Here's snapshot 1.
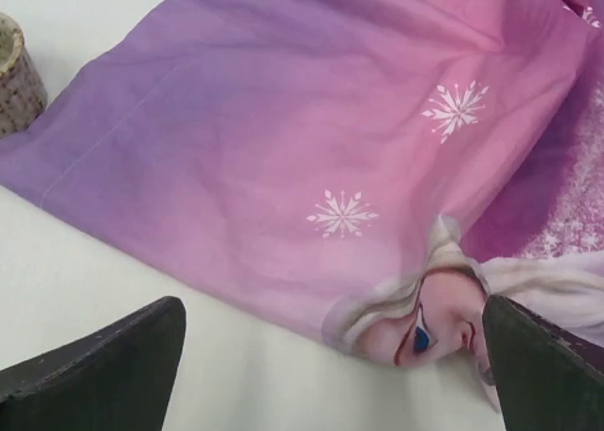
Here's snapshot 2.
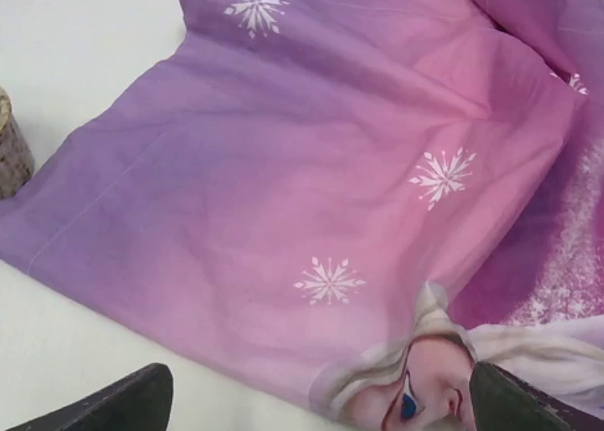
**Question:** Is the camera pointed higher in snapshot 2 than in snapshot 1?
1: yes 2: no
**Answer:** 1

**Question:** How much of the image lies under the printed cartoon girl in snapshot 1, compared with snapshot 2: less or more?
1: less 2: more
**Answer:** 2

